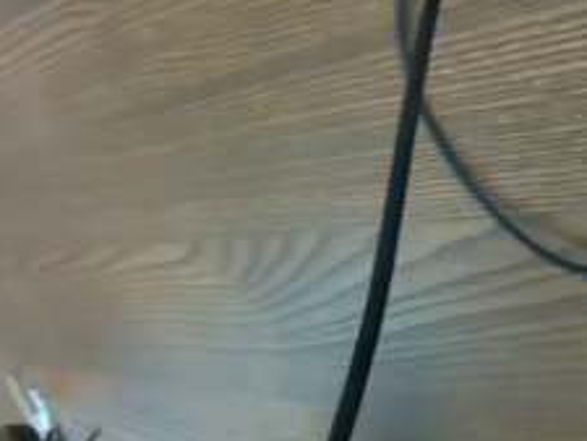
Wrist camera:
distance camera the surface at (572, 233)
Use centimeters.

32.2

distance camera the surface at (369, 387)
Use centimeters.

49.4

distance camera the surface at (236, 392)
Use centimeters.

62.5

